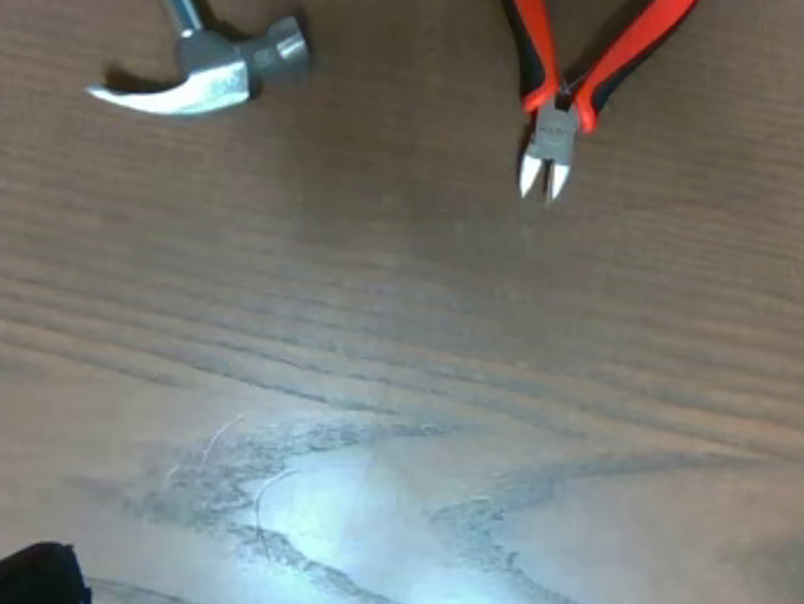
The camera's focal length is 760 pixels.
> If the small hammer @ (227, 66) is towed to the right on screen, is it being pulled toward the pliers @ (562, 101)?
yes
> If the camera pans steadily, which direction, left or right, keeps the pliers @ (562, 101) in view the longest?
right
